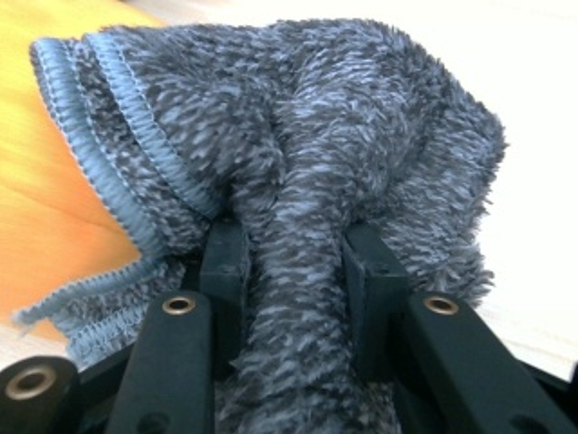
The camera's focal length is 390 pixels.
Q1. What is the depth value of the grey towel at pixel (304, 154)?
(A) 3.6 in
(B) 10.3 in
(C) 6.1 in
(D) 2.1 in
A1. A

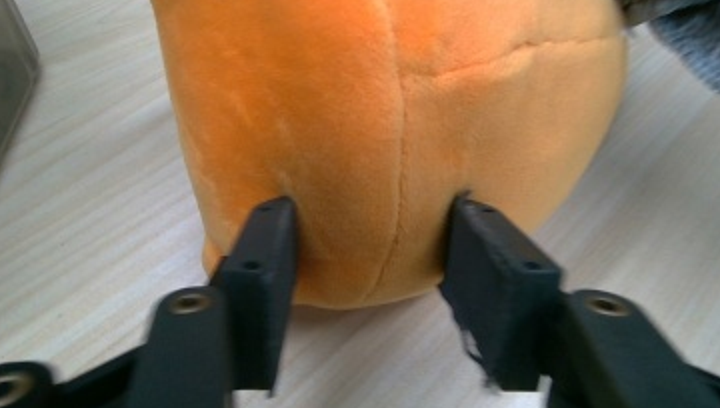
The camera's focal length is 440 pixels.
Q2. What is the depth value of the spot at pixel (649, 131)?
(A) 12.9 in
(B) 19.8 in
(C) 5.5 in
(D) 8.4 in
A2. D

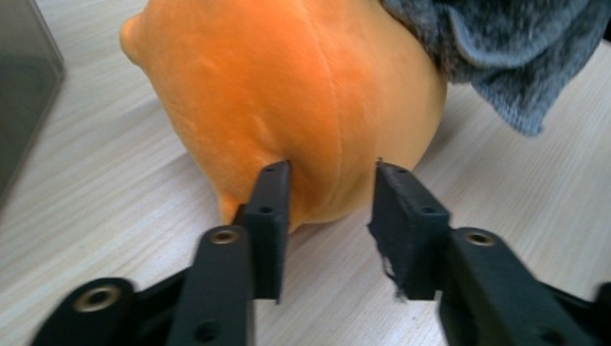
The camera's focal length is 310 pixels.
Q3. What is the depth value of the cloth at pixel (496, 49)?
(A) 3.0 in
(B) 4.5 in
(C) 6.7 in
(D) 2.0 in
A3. B

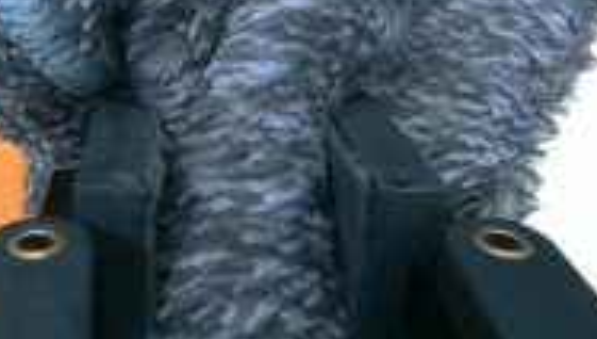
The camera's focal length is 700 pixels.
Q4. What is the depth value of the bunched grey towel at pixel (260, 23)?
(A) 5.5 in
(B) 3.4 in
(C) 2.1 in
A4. B

